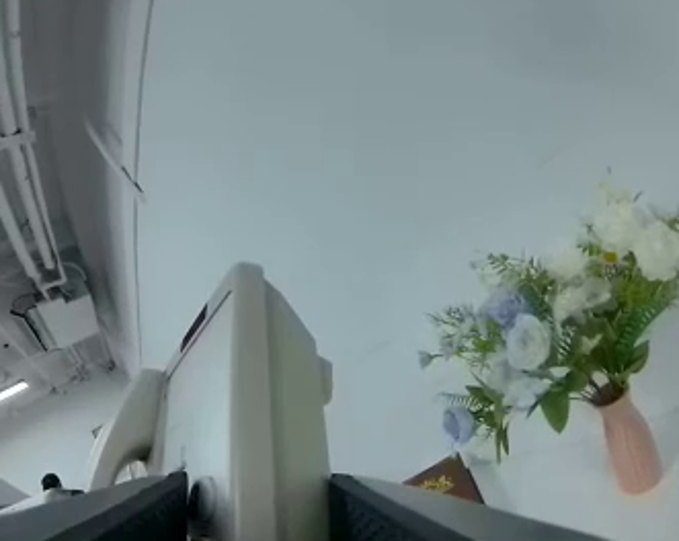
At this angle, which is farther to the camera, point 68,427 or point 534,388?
point 68,427

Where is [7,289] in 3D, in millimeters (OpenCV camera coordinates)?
(-3103, 32, 1896)

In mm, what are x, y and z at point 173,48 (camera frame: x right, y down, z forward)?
(-413, -647, 714)

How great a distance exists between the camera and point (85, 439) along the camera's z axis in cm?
338.6

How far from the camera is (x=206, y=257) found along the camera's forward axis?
972 mm

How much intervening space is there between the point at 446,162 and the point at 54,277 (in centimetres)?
289.1

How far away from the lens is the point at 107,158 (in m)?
1.253

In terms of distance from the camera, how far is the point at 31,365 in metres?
2.744

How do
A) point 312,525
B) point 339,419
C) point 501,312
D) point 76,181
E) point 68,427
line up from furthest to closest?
point 68,427, point 76,181, point 339,419, point 501,312, point 312,525

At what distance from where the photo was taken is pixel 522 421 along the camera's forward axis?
467mm

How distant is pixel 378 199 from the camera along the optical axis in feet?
1.748

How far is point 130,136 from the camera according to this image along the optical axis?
3.446 feet

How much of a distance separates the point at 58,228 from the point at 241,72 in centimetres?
295.6

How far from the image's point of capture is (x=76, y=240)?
2.547 meters

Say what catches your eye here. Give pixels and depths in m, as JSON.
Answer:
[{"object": "telephone", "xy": [247, 535], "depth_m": 0.057}]

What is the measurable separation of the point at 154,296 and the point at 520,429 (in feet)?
5.514

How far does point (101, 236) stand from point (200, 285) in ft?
5.062

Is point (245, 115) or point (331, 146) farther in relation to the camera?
point (245, 115)
